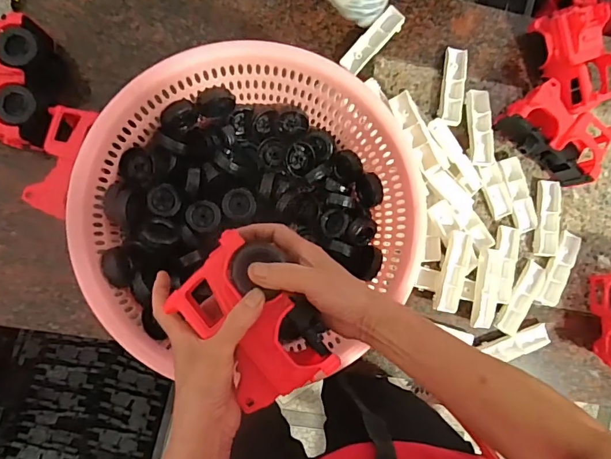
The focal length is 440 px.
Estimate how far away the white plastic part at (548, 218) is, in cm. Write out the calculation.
Endpoints: (550, 180), (544, 257)
Physical size ≈ 11.8 cm
Size in pixels = sqrt((550 - 544)^2 + (257 - 180)^2) = 77 px
Depth = focal length * physical size / size in pixels = 440 * 11.8 / 77 = 67.4 cm
